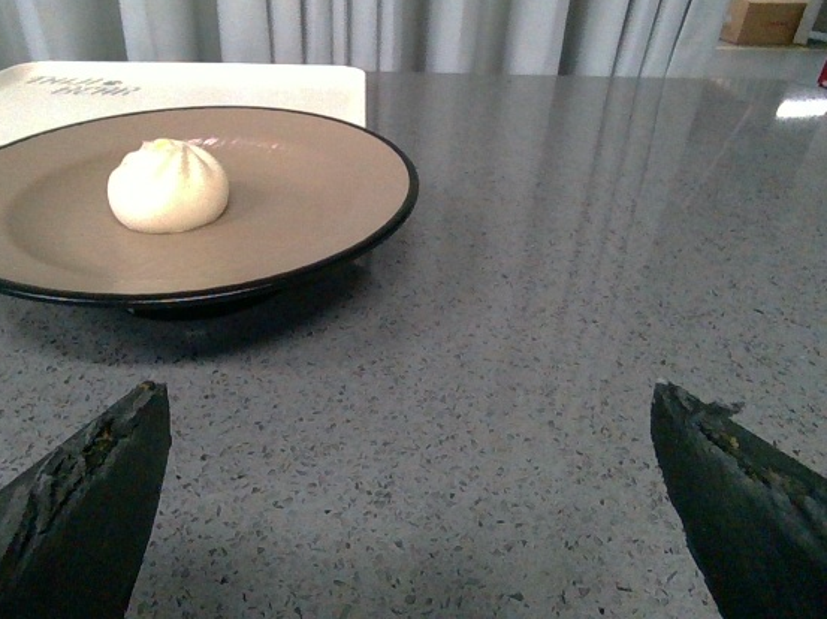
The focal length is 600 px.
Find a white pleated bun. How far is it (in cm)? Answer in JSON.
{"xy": [168, 187], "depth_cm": 27.3}
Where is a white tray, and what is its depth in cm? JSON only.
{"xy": [65, 93], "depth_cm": 58.8}
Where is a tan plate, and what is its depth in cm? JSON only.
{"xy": [304, 187], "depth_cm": 32.9}
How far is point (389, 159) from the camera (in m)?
0.312
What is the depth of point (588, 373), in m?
0.239
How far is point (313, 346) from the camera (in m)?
0.251
